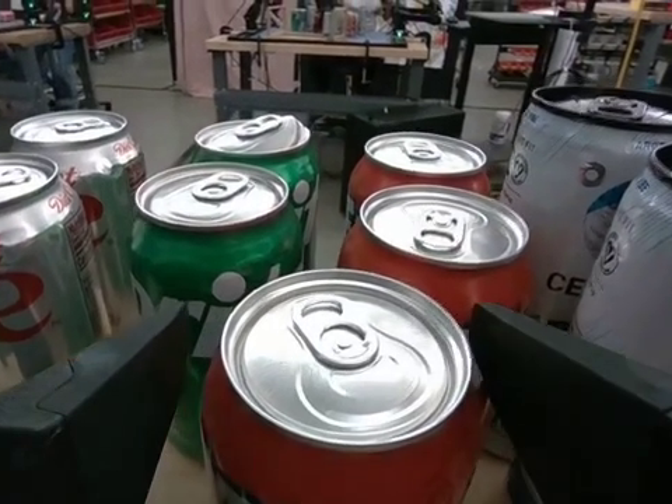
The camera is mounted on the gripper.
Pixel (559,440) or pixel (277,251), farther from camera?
Pixel (277,251)
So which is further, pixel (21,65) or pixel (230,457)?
Pixel (21,65)
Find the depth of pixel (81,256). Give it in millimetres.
176 mm
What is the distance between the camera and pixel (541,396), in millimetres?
85 mm
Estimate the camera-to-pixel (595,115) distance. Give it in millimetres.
148 mm
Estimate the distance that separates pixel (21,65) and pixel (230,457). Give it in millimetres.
3202 mm
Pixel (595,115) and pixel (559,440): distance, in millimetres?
109 mm
